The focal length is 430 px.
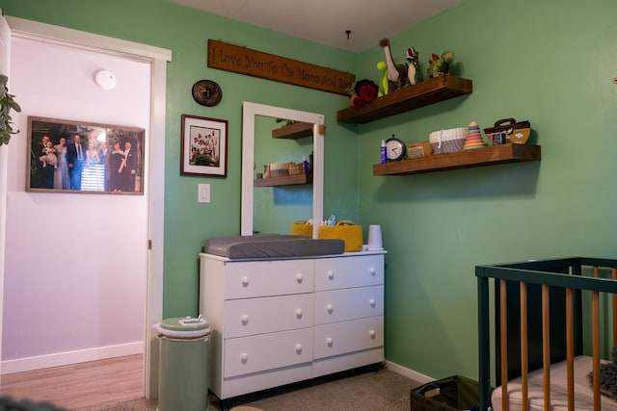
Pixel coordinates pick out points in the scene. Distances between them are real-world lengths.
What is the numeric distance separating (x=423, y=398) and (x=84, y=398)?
194 cm

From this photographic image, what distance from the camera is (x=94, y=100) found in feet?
10.8

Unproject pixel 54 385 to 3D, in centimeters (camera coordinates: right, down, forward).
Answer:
(-160, 114, 272)

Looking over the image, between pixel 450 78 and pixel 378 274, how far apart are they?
1311 mm

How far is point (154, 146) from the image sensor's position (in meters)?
2.52

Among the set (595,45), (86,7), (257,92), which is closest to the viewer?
(595,45)

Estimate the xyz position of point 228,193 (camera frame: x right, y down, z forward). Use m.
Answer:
(-0.51, -0.07, 2.76)

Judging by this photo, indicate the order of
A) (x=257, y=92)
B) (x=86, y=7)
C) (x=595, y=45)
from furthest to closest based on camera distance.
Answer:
(x=257, y=92)
(x=86, y=7)
(x=595, y=45)

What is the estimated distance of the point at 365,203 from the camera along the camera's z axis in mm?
3273

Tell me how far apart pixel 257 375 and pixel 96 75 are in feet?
8.25

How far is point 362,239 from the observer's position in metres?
2.95

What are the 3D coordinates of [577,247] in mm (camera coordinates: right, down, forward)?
(1248, 196, 2002)

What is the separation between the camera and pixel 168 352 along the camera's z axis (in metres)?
2.21

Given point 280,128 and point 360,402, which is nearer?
point 360,402

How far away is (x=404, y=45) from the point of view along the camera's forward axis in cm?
298

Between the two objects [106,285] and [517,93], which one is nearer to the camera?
[517,93]

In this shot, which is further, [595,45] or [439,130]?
[439,130]

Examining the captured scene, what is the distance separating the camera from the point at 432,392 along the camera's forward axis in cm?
235

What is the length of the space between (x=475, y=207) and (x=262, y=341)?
1425 mm

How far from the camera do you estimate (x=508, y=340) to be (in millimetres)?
1632

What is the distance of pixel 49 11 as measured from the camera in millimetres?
2258

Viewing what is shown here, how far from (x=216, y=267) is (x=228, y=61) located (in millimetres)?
1314

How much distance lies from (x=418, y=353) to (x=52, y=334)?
257 cm
